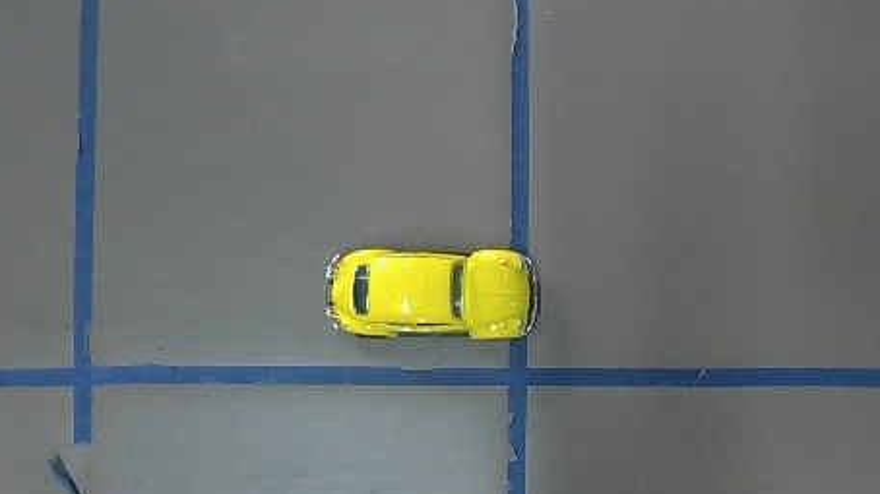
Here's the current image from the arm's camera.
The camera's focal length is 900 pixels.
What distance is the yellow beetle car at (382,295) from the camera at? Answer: 45.9 cm
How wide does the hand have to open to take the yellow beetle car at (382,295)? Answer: 4.2 cm
